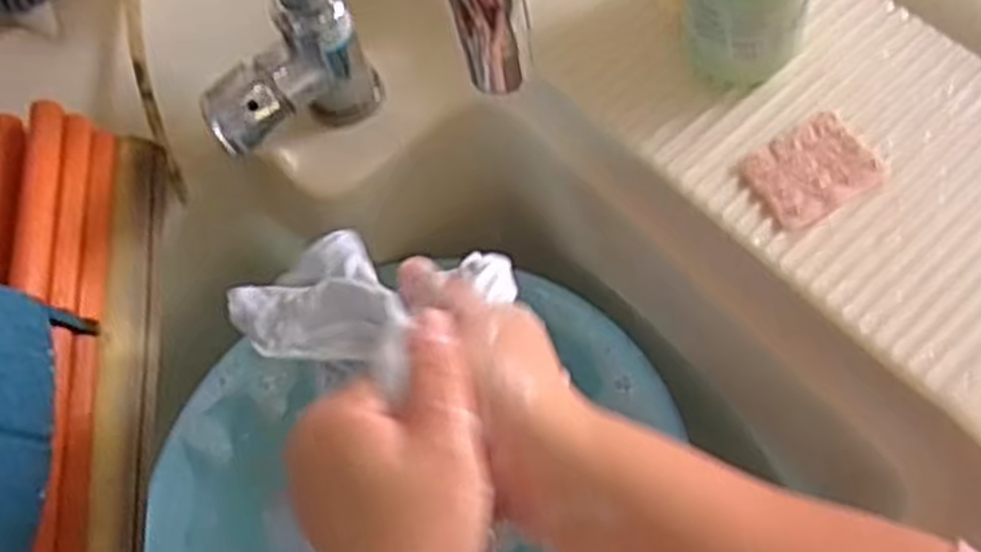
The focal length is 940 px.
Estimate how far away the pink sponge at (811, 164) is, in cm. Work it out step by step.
Edges: (760, 205), (861, 140)
Actual size ~ 6.8 cm
Apparent size = sqrt((861 - 760)**2 + (205 - 140)**2) = 120 px
Distance from the camera = focal length * actual size / apparent size = 940 * 6.8 / 120 = 53.3 cm
